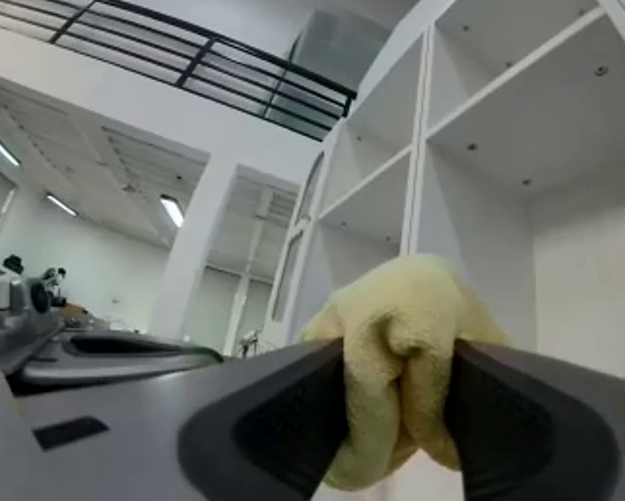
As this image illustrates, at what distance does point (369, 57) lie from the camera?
3.256 m

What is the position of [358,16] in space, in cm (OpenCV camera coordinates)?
(37.1, -268.1, 271.6)

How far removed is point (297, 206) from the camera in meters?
1.008

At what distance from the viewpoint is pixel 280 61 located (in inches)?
110.60

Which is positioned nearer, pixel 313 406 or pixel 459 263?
pixel 313 406

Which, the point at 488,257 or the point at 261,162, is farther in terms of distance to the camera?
the point at 261,162

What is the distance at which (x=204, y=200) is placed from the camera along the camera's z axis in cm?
214.1

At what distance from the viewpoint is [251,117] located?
2375 millimetres

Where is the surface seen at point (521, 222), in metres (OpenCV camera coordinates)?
(0.325, -0.036, 0.381)

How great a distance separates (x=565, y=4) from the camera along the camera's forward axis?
26.0 cm

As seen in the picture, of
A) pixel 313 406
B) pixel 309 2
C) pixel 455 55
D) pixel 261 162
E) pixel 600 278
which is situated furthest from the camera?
pixel 309 2

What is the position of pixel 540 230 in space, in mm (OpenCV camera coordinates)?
(356, -21, 369)

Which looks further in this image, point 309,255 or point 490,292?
point 309,255

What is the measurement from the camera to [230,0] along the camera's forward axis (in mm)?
2690

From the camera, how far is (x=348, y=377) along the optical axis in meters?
0.092

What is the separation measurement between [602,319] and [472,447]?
0.354m

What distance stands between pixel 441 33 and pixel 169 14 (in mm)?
3570

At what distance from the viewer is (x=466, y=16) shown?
375mm

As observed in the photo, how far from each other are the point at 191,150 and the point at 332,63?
210.8cm

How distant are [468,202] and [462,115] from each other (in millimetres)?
122

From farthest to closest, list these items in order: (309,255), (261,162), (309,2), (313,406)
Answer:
(309,2), (261,162), (309,255), (313,406)

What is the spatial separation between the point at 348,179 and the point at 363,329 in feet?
2.401

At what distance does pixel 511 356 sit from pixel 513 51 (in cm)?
62.3
